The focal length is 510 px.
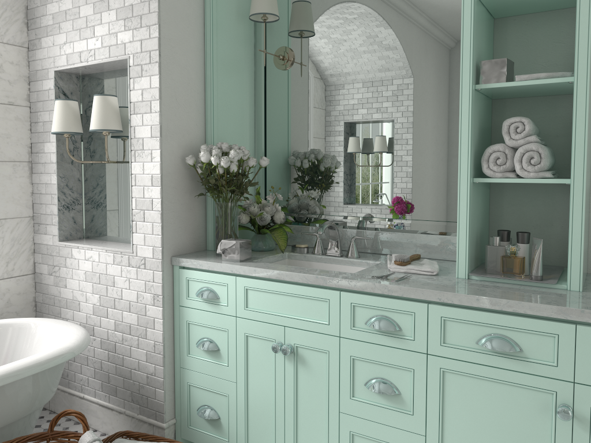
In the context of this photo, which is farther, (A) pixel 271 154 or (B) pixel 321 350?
(A) pixel 271 154

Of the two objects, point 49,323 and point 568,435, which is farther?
point 49,323

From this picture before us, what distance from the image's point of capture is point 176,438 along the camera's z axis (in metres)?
2.93

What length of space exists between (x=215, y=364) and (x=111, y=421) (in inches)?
36.3

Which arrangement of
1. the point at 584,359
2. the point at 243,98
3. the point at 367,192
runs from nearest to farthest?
the point at 584,359 < the point at 367,192 < the point at 243,98

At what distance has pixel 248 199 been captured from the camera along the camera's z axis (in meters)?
2.89

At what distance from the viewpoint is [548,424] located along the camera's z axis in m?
1.89

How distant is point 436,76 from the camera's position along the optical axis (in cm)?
276

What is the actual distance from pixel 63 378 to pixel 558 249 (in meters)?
3.06

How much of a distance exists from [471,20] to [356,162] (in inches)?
41.6

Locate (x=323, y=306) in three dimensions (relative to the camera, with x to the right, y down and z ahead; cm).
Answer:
(13, 49, 237)

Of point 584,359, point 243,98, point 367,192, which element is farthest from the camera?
point 243,98

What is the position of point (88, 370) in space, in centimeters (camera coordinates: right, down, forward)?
(-130, 106, 320)

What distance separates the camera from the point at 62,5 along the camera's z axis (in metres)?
3.15

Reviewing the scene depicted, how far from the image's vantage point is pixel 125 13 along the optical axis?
9.38 feet

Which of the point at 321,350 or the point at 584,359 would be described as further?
the point at 321,350

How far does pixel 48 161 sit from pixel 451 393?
276cm

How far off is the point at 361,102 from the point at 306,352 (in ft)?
4.76

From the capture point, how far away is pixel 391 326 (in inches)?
85.5

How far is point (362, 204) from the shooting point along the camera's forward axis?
3.02 metres

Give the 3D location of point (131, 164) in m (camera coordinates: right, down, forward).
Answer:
(-0.93, -0.20, 2.89)

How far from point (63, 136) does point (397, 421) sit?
2.61 meters

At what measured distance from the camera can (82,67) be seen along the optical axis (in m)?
3.13
